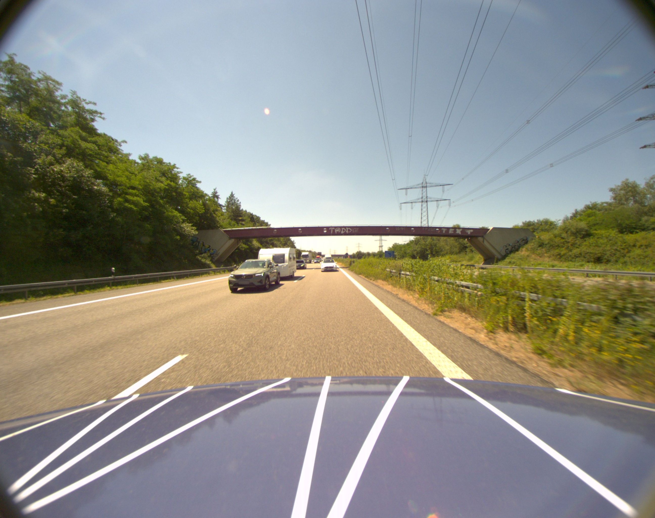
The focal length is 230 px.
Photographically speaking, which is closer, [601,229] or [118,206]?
[118,206]

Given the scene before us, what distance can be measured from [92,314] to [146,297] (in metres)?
3.69

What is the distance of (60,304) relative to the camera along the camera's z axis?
9931 millimetres

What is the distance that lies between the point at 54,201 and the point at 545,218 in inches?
3764

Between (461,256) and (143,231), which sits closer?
(143,231)

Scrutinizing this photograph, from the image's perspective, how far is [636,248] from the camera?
25.5 metres

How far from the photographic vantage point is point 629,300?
10.4 feet

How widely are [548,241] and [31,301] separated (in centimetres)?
5206

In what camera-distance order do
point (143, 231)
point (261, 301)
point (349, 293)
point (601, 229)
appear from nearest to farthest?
point (261, 301) → point (349, 293) → point (143, 231) → point (601, 229)

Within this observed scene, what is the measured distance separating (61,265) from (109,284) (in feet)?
17.5

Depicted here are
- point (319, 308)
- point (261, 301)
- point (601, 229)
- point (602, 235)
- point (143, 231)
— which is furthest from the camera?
point (601, 229)

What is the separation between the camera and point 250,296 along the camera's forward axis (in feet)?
35.1

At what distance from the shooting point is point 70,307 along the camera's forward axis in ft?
29.9

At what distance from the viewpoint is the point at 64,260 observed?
17025 millimetres

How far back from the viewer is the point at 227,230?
45.7 m

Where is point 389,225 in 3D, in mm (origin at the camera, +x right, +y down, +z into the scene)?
(9675, -5639, 36668)

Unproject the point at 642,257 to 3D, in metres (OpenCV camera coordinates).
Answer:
(31.27, -0.41, 22.94)

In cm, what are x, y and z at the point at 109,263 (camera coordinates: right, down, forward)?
(-1910, 18, 2006)

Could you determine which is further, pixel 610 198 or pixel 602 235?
pixel 610 198

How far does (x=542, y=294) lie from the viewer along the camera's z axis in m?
4.39

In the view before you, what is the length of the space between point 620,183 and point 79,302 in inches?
3066

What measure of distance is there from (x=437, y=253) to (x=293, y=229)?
47.3 meters

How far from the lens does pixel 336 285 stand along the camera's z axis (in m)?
13.7
